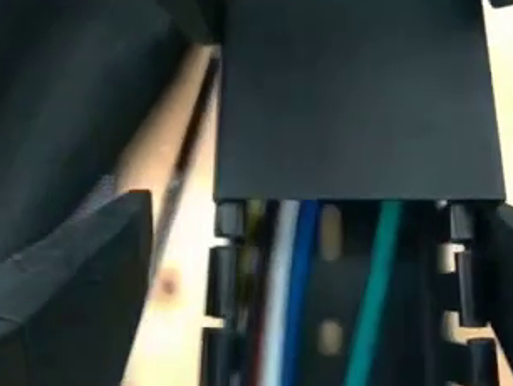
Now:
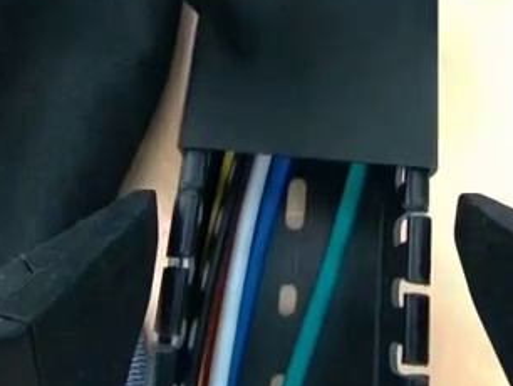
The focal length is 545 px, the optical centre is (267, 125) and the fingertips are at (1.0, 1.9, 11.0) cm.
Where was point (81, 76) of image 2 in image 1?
[93, 52]
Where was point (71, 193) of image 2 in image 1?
[68, 164]
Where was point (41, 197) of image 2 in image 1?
[40, 165]
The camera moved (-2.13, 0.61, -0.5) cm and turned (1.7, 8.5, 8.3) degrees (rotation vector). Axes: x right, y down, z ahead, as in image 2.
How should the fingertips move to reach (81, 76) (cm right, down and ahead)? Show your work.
Same point in image 1: (93, 52)
Lens distortion: small
With the camera's turn undone = (93, 52) rotated by (-1.7, -8.5, -8.3) degrees = (-9, 98)
Shift in x = -9 - 81 = -90 px
Pixels from centre = -9 - 267 = -276 px
Depth = (focal length * move right - pixels from centre * move ahead) / shift = (545 * (-2.13) - (-276) * (-0.5)) / (-90) = (-1160.85 - 138) / (-90) = -1298.85 / (-90) = 14.4 cm
Right of the camera = (x - centre x) * depth / focal length = (81 - 267) * 14.4 / 545 = -4.9 cm
Down from the camera = (y - centre y) * depth / focal length = (76 - 125) * 14.4 / 545 = -1.3 cm
From the fingertips = (right, down, depth) - fingertips = (-4.9, -1.3, 14.4) - (1.0, 1.9, 11.0) = (-5.9, -3.2, 3.4) cm
Is that point where the fingertips would close? no
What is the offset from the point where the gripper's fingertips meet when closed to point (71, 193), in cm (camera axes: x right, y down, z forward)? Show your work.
Same point in image 1: (68, 164)
Lens distortion: small
With the camera's turn undone = (68, 164) rotated by (-1.7, -8.5, -8.3) degrees = (-20, 220)
Shift in x = -20 - 71 = -91 px
Pixels from centre = -20 - 267 = -287 px
Depth = (focal length * move right - pixels from centre * move ahead) / shift = (545 * (-2.13) - (-287) * (-0.5)) / (-91) = (-1160.85 - 143.5) / (-91) = -1304.35 / (-91) = 14.3 cm
Right of the camera = (x - centre x) * depth / focal length = (71 - 267) * 14.3 / 545 = -5.1 cm
Down from the camera = (y - centre y) * depth / focal length = (193 - 125) * 14.3 / 545 = 1.8 cm
From the fingertips = (right, down, depth) - fingertips = (-5.1, 1.8, 14.3) - (1.0, 1.9, 11.0) = (-6.1, -0.1, 3.3) cm
Is that point where the fingertips would close? no
